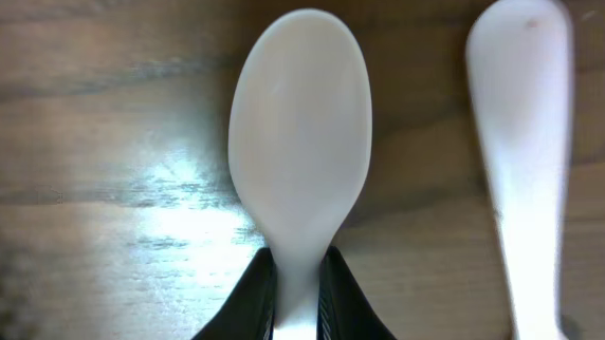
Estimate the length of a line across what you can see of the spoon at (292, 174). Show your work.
Actual size: about 3.5 cm
Edges: (232, 174), (365, 174)
Apparent size = 365 - 232 = 133 px
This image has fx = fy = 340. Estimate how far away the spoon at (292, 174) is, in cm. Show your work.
Distance = focal length * actual size / apparent size = 340 * 3.5 / 133 = 8.9 cm
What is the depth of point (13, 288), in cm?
11.0
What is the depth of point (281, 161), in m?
0.09
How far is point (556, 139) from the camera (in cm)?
8.6
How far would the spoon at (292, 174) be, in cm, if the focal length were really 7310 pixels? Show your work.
Distance = focal length * actual size / apparent size = 7310 * 3.5 / 133 = 192.4 cm
